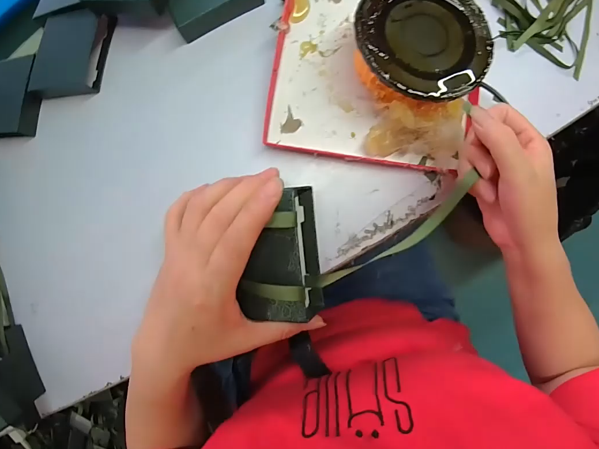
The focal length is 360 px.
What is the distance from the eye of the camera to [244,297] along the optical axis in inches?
9.78

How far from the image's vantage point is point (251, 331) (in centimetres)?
24.2

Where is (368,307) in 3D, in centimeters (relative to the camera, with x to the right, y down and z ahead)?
(8.4, 10.3, 42.6)

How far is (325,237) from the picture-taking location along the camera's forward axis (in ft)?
1.06

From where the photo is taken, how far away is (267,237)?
23.7 cm

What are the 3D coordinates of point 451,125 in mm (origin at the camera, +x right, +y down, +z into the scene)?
(127, -83, 270)

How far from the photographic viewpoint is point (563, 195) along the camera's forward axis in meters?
0.80

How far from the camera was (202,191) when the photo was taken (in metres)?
0.25

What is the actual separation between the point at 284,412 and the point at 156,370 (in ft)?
0.34

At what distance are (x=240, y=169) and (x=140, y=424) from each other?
0.27m

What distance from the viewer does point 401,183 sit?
32.1 cm

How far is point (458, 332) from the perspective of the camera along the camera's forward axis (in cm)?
39.7

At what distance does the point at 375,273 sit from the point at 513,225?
0.814ft

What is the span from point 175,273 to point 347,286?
268mm

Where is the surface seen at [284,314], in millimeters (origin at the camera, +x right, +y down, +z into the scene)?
(-11, 63, 242)

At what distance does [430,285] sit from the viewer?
1.477ft
